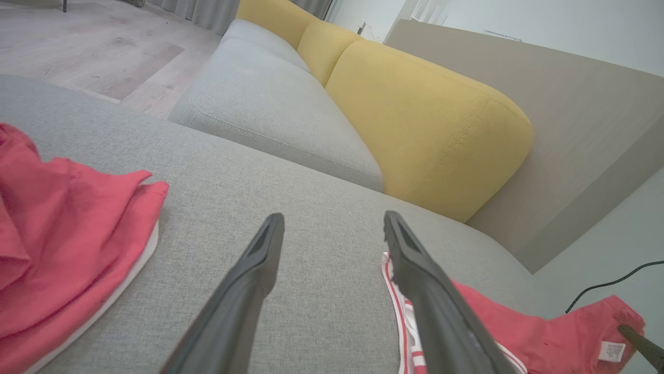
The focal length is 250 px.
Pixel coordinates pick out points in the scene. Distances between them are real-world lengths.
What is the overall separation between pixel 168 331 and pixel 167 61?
6.193 ft

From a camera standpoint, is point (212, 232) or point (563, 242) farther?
point (563, 242)

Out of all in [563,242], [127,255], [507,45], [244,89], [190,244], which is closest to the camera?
[127,255]

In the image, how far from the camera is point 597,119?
62.7 cm

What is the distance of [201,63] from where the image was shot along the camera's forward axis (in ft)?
5.868

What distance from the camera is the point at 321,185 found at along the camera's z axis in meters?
0.407

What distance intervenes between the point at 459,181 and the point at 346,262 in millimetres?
560

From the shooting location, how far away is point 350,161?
26.56 inches

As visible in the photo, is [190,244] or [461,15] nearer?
[190,244]

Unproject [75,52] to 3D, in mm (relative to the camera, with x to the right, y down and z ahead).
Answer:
(-1174, -668, 1087)

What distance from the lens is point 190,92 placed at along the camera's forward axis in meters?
0.569

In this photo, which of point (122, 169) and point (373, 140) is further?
point (373, 140)

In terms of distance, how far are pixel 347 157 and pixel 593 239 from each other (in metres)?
0.810

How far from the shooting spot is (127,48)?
138.7 centimetres

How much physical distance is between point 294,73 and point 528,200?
102.9 cm

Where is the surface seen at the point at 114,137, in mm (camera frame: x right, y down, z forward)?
(-238, -66, 268)

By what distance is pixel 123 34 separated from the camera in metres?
1.540

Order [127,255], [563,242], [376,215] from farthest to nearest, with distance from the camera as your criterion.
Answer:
1. [563,242]
2. [376,215]
3. [127,255]

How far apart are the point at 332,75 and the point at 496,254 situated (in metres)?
1.296

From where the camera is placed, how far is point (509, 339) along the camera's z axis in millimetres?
288

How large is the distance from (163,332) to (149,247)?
0.209ft

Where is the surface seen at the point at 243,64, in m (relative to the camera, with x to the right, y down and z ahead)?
(-0.296, -0.447, 0.836)

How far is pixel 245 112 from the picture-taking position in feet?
1.841
